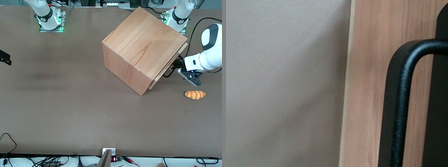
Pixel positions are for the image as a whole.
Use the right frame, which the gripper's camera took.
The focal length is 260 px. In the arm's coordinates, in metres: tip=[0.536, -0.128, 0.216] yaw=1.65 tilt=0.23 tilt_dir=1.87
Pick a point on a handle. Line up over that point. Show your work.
Handle: at (405, 117)
Where the gripper would land: (287, 101)
Error right in the image ≈ 0.036 m
Error up in the image ≈ 0.040 m (as if seen from straight overhead; perspective puts the point's pixel below the landing spot)
Image right, in the arm's axes = (cos(yaw), sin(yaw)) = (cos(1.65), sin(1.65)) = (-0.079, 0.997)
Image up, in the arm's axes = (-sin(yaw), cos(yaw)) = (-0.997, -0.079)
Move = error right × image right + error up × image up = 0.036 × (-0.079, 0.997) + 0.040 × (-0.997, -0.079) = (-0.043, 0.033) m
Goal = tip + move = (0.536, -0.128) + (-0.043, 0.033) = (0.493, -0.095) m
Length of the move = √((-0.043)² + 0.033²) = 0.054 m
Lined up to begin with (within 0.02 m)? 0.054 ≥ 0.02, so no
